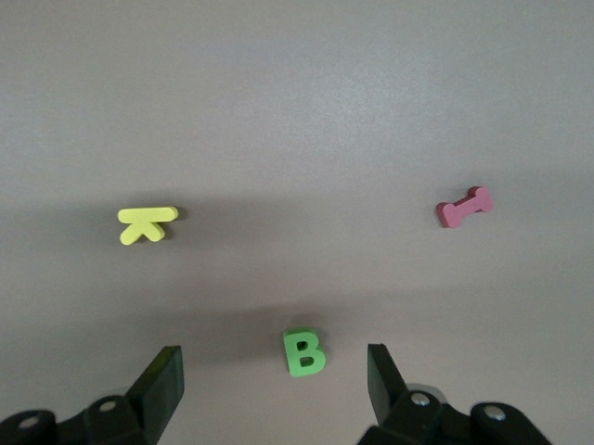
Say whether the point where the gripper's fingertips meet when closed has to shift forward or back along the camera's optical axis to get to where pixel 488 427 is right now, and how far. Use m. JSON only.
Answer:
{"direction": "back", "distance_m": 0.071}

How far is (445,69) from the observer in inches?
8.60

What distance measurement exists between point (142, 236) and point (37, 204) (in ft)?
0.212

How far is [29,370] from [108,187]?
133 millimetres

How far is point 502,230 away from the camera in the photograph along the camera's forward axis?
23.7cm

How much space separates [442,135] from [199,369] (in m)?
0.220

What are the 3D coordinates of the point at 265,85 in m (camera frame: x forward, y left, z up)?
(0.213, 0.020, 0.083)

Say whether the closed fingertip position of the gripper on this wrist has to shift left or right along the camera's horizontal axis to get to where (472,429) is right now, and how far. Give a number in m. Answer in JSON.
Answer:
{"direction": "right", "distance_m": 0.059}

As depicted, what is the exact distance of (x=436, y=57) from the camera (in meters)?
0.217

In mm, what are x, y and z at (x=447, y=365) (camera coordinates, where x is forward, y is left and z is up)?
(251, -105, -100)

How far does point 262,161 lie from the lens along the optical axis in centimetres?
22.0

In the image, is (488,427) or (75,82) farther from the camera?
(75,82)

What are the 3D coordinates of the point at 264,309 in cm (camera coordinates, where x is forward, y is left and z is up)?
(23.5, 2.2, -5.6)

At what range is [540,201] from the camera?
23.6 cm

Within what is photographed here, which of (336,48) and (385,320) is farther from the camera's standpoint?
(385,320)

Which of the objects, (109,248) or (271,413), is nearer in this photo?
(109,248)

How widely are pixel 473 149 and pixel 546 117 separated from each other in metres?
0.051

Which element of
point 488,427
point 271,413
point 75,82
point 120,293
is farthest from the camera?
point 271,413

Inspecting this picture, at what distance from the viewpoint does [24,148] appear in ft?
0.689

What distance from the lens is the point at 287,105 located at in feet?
0.709

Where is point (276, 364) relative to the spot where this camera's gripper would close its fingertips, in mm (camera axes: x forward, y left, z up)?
(79, 5, -36)

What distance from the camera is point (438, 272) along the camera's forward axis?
239 mm

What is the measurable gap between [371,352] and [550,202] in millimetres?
180

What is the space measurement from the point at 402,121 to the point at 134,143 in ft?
0.536

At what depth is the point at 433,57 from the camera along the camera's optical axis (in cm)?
21.7

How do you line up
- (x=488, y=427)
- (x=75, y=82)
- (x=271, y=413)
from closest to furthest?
(x=488, y=427)
(x=75, y=82)
(x=271, y=413)

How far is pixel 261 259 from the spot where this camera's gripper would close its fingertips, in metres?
0.077
